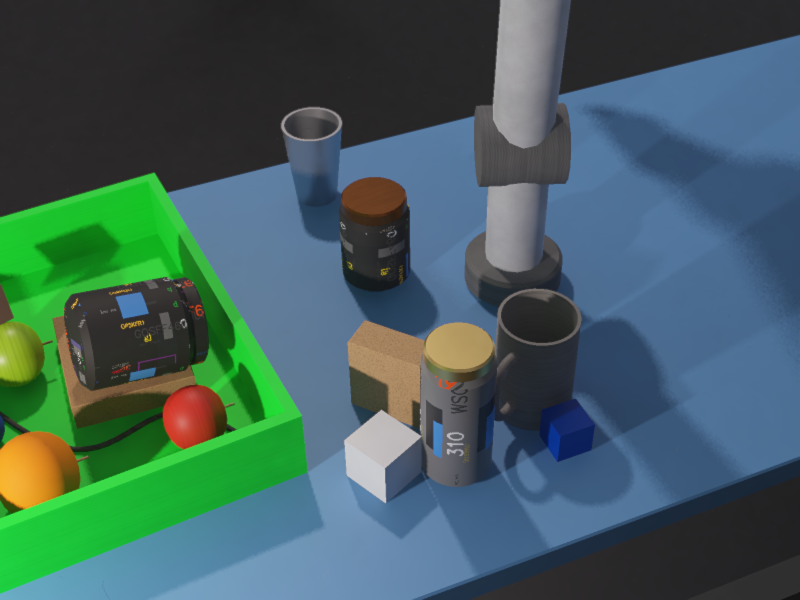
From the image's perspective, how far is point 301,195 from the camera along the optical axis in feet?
4.415

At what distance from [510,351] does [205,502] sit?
296 mm

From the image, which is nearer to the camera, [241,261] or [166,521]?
[166,521]

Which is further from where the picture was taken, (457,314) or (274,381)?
(457,314)

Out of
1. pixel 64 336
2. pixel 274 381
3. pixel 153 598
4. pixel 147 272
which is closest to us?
pixel 153 598

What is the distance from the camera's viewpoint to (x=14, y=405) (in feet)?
3.683

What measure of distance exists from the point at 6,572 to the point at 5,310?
0.273m

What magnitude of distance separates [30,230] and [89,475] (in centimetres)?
31.0

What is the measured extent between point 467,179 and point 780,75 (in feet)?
1.555

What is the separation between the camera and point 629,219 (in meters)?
1.325

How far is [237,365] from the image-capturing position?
114.1cm

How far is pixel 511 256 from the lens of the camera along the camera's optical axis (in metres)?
1.194

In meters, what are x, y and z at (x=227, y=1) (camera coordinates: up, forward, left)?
(0.841, 3.326, 0.486)

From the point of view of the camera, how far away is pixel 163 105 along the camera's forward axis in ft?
9.616

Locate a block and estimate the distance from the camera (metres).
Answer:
(566,430), 1.047 metres

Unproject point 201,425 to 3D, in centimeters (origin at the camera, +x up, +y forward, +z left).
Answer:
(-11.1, 103.9, 17.5)

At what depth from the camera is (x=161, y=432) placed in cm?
109.5

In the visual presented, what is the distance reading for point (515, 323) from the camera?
1.094m

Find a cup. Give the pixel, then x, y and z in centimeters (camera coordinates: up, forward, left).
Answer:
(313, 154), at (15.9, 129.3, 9.5)
